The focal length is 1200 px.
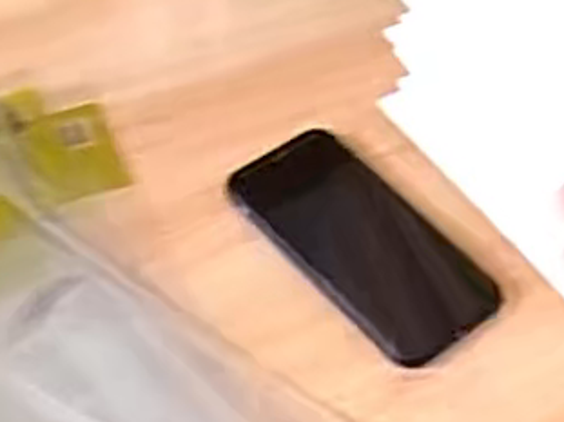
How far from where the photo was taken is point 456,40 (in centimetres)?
65.1

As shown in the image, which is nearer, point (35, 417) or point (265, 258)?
point (35, 417)

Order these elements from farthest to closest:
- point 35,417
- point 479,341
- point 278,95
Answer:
point 278,95 → point 479,341 → point 35,417

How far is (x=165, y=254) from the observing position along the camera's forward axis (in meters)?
0.629

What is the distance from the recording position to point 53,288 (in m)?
0.607

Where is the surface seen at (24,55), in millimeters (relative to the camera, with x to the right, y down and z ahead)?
(-155, -94, 714)

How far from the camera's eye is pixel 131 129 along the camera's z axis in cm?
70.4

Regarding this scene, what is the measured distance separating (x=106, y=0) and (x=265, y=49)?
10.5cm

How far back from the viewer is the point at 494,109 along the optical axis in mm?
651

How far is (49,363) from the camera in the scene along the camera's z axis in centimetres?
57.2

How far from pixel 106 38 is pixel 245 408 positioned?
27.0 centimetres

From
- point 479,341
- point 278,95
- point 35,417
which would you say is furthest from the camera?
point 278,95

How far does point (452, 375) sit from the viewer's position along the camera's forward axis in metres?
0.598

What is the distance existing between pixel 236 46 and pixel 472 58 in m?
0.163

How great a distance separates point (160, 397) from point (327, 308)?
10.0 cm

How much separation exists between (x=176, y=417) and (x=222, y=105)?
0.226m

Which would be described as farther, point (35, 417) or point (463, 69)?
point (463, 69)

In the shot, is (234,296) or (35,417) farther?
(234,296)

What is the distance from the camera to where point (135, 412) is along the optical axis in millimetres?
563

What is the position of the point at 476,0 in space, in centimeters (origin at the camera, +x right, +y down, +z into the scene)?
(10.2, -11.1, 63.7)

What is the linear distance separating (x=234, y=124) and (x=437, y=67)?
129 mm

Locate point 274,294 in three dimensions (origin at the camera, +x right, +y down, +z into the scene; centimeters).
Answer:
(-0.4, 4.3, 62.0)

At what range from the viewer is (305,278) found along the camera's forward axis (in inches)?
24.68
